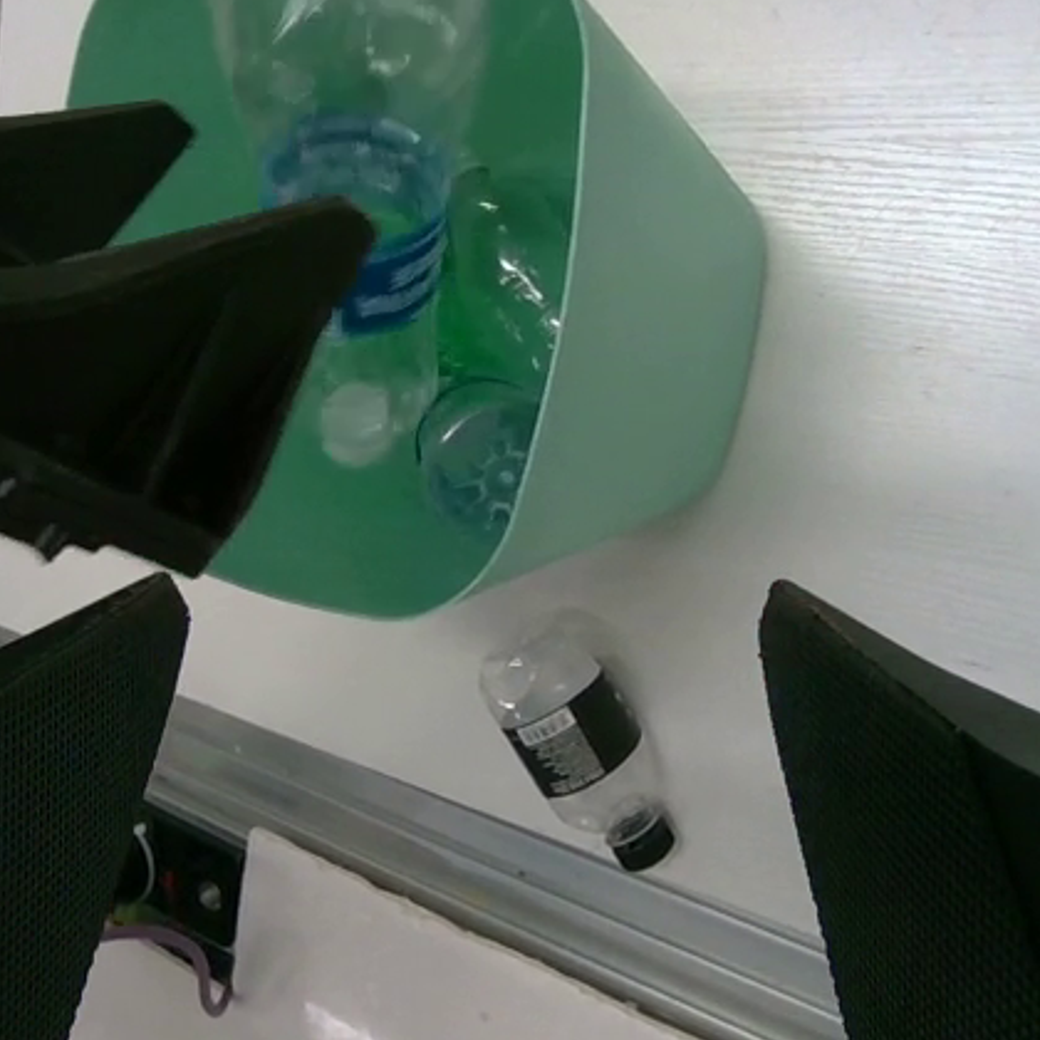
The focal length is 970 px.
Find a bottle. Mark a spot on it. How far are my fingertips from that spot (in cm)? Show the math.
Where the fingertips would meet: at (469, 593), depth: about 14.9 cm
Bottle: at (550, 694), depth: about 48.3 cm
Forward = object depth - fingertip depth = 48.3 - 14.9 = 33.4 cm
Right of the fingertips: about 2.6 cm
Down from the fingertips: about 8.7 cm
Straight-line distance = sqrt(forward^2 + right^2 + down^2) = sqrt(33.4^2 + 2.6^2 + 8.7^2) = 34.6 cm
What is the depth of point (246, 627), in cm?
65.6
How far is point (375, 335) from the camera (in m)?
0.290
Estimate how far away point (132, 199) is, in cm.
27.0
